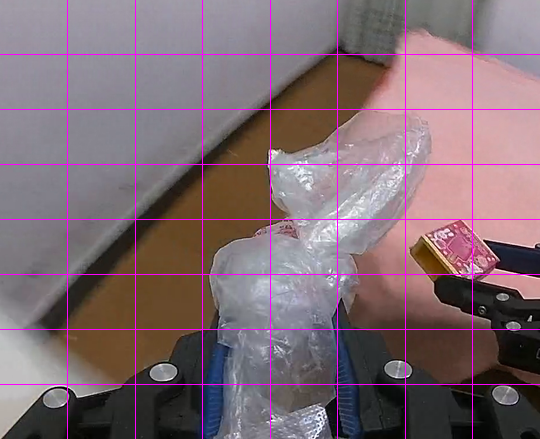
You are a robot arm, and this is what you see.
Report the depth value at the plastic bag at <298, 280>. roughly 11.1 cm
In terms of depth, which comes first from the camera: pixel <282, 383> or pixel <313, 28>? pixel <282, 383>
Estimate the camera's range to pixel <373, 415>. roughly 6.9 cm
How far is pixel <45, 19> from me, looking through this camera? roughly 49.6 cm
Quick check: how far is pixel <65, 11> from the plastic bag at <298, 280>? roughly 71.8 cm
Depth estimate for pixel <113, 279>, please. roughly 95.4 cm
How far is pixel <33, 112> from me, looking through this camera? roughly 57.1 cm
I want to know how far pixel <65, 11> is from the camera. roughly 52.9 cm
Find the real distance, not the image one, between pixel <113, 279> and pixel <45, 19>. roughly 70.9 cm
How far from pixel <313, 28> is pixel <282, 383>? roughly 214.2 cm
